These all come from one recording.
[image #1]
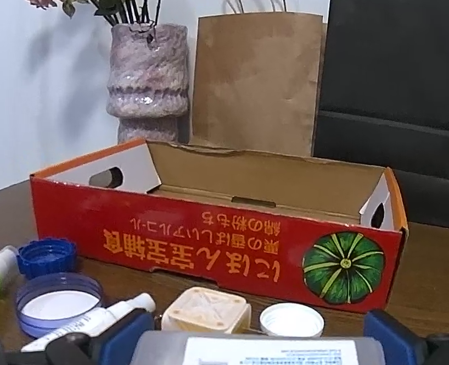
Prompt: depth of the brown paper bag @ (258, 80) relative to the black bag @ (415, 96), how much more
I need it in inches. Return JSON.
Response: {"value_in": 4.6}

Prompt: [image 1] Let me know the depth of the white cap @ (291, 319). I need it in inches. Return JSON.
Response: {"value_in": 9.8}

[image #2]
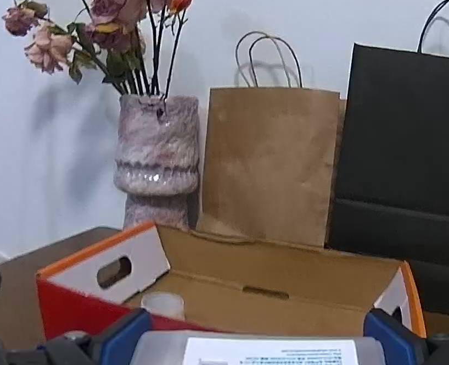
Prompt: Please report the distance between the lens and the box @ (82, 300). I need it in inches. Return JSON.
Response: {"value_in": 12.3}

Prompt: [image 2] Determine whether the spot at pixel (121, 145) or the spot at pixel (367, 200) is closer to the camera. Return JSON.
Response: {"value": "spot at pixel (367, 200)"}

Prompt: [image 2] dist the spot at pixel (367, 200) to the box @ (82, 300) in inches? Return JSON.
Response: {"value_in": 13.9}

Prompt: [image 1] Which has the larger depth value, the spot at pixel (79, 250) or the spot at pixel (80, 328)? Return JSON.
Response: {"value": "spot at pixel (79, 250)"}

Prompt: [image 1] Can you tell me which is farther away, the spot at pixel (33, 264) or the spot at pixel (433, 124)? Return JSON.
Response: {"value": "spot at pixel (433, 124)"}

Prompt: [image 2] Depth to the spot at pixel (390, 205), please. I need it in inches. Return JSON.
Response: {"value_in": 18.8}

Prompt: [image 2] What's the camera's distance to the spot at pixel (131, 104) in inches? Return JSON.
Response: {"value_in": 22.9}

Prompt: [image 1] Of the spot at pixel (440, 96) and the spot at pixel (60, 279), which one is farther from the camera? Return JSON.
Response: {"value": "spot at pixel (440, 96)"}

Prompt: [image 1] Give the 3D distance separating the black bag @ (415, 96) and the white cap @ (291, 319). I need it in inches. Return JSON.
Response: {"value_in": 14.1}

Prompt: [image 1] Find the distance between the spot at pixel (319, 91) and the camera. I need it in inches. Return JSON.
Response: {"value_in": 22.5}

